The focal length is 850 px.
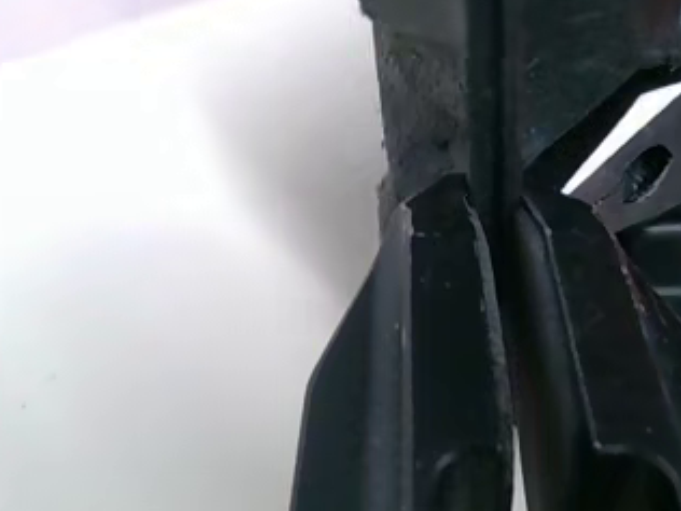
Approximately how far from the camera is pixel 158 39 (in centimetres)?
24.3

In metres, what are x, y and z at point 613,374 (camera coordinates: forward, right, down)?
(0.064, 0.021, 0.009)

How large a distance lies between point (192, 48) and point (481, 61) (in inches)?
6.68

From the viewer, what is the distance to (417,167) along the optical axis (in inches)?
3.91

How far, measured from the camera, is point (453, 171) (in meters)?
0.091

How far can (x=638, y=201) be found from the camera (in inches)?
4.48

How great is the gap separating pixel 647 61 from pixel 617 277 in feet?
0.169

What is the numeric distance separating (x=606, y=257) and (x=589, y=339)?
11 mm

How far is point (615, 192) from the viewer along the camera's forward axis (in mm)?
110

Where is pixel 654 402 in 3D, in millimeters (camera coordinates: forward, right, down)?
(63, 23, 11)

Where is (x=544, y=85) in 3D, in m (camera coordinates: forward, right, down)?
(0.101, 0.025, -0.021)

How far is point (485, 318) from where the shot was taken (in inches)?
2.73

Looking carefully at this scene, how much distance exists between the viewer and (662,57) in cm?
11.3

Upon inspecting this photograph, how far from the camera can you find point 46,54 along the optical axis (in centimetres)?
24.1

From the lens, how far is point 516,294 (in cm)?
7.8
